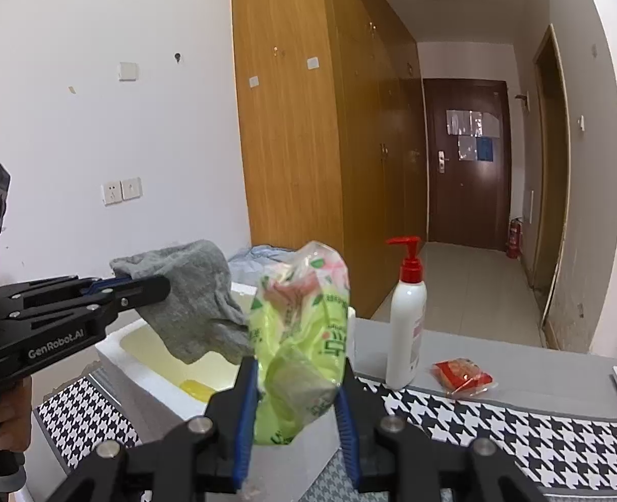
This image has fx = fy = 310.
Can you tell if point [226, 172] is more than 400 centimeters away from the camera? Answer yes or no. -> no
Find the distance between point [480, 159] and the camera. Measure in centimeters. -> 315.0 centimeters
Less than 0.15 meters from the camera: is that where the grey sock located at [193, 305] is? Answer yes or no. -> no
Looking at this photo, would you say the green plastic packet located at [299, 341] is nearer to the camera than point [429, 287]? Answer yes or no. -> yes
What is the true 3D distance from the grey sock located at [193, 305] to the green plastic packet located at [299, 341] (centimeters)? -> 13.9 centimeters
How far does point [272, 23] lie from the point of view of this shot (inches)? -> 52.5 inches
